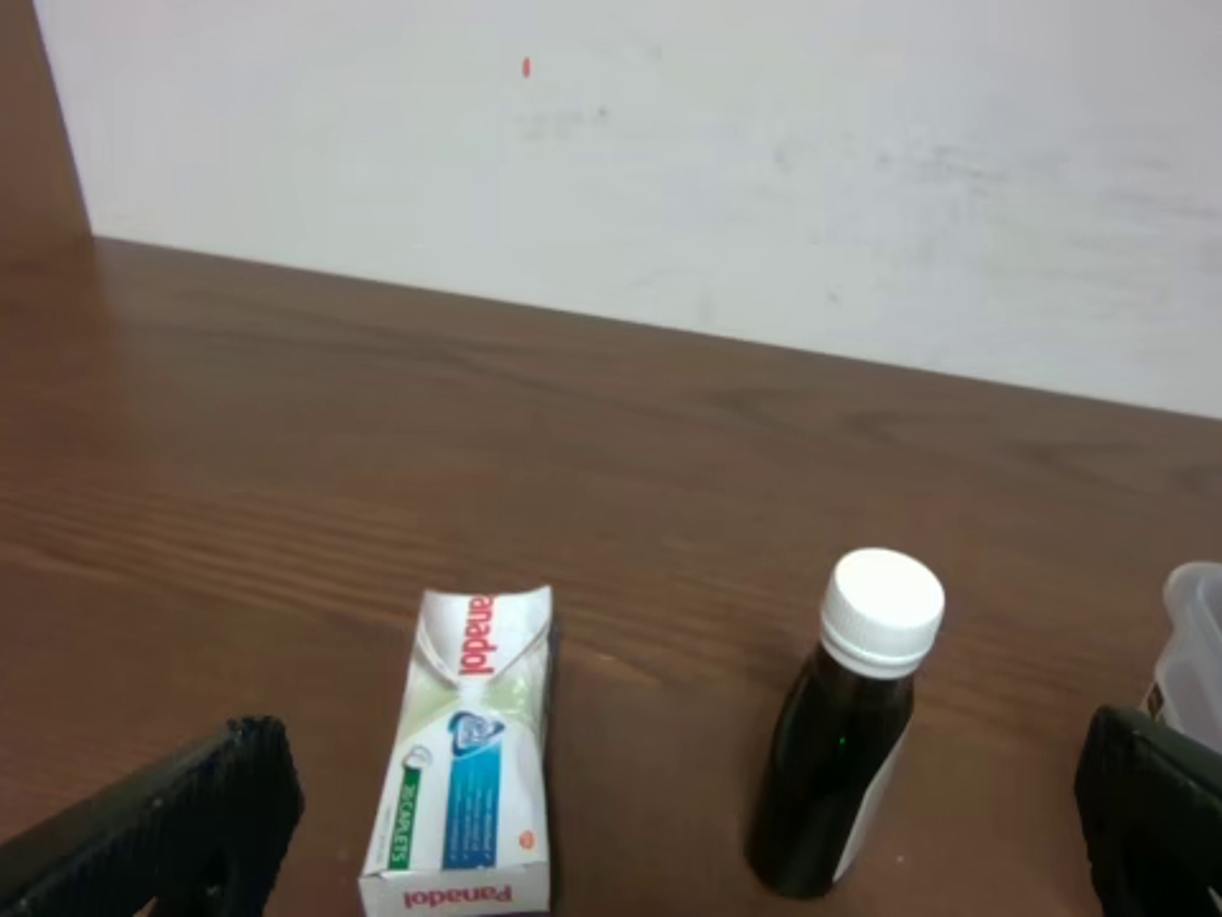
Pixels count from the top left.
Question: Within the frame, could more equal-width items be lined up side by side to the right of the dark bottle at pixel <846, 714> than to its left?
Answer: no

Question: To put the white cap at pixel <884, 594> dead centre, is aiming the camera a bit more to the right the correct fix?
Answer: yes

